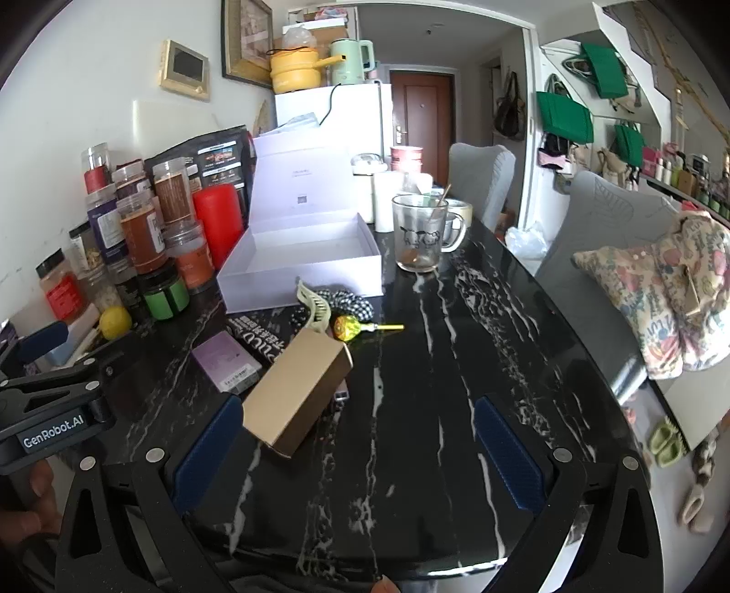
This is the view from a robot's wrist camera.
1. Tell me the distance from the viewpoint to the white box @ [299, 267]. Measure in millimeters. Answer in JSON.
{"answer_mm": 347}
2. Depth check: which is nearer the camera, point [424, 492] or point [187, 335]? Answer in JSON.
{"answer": "point [424, 492]"}
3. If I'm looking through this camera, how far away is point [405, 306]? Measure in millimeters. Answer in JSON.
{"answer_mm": 360}
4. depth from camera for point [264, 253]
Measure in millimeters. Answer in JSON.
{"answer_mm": 526}
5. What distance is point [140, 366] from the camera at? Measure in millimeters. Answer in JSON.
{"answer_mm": 282}
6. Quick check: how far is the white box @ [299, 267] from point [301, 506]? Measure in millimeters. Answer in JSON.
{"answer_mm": 270}
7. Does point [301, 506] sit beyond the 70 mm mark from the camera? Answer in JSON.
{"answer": true}
